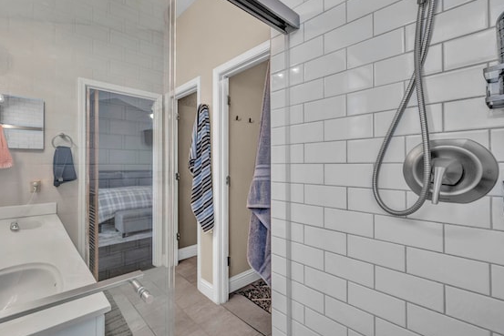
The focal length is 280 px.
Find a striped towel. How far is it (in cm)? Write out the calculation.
Pixel: (201, 170)
Edge pixels: (200, 106), (204, 231)
Apparent size = √((204 − 200)² + (231 − 106)²) = 125 px
Real size ≈ 105.5 cm
Distance from the camera = focal length × real size / apparent size = 280 × 105.5 / 125 = 236.3 cm
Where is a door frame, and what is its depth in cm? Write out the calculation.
Pixel: (223, 160)
Edge pixels: (214, 300), (236, 56)
Apparent size = √((236 − 214)² + (300 − 56)²) = 245 px
Real size ≈ 196.2 cm
Distance from the camera = focal length × real size / apparent size = 280 × 196.2 / 245 = 224.2 cm
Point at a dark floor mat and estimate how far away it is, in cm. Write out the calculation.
Pixel: (257, 294)
Edge pixels: (244, 286), (270, 302)
Apparent size = √((270 − 244)² + (302 − 286)²) = 31 px
Real size ≈ 25.6 cm
Distance from the camera = focal length × real size / apparent size = 280 × 25.6 / 31 = 231.2 cm
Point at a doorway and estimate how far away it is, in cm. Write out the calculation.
Pixel: (236, 163)
Edge pixels: (223, 301), (245, 52)
Apparent size = √((245 − 223)² + (301 − 52)²) = 250 px
Real size ≈ 211.1 cm
Distance from the camera = focal length × real size / apparent size = 280 × 211.1 / 250 = 236.4 cm
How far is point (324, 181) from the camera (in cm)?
129.3
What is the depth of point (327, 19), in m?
1.28
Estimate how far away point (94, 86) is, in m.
1.03
